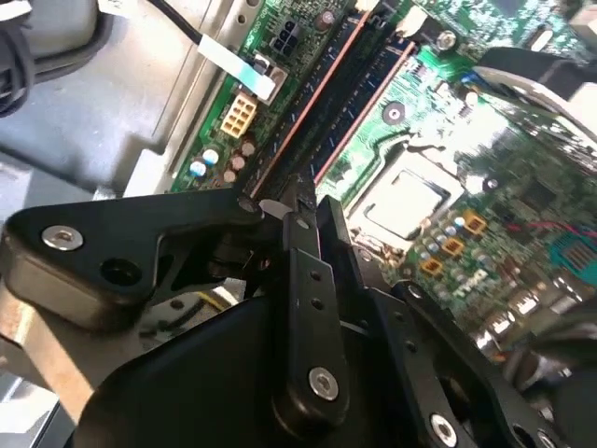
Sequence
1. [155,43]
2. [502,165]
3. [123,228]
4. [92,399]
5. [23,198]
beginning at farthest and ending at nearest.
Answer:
1. [502,165]
2. [155,43]
3. [23,198]
4. [123,228]
5. [92,399]

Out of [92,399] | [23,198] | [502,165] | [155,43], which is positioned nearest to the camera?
[92,399]

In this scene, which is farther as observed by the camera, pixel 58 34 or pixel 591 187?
pixel 591 187

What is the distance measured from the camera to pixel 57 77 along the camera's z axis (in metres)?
0.19

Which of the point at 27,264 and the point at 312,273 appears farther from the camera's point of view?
the point at 312,273

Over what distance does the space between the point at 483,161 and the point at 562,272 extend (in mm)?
94

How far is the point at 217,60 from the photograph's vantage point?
0.516 feet

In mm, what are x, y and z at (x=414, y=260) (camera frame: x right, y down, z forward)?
(75, 24, 237)

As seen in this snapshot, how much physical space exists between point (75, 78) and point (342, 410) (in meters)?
0.21

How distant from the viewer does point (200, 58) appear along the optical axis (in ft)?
0.61

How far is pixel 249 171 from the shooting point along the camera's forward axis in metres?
0.19

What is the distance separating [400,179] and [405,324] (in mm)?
129

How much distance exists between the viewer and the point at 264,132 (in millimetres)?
184

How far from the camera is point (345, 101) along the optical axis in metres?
0.17

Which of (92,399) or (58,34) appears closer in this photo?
(92,399)

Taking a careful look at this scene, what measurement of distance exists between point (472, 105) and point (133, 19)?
172mm

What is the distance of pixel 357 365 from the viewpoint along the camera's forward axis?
3.13 inches

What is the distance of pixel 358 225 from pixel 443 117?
7.4cm

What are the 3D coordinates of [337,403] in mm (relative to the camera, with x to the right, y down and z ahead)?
(7, 30, 61)

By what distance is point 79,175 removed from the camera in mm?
216

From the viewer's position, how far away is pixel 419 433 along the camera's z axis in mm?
61

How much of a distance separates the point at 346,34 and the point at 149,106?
0.11 metres

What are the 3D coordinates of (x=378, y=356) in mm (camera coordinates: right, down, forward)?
(18, 29, 81)
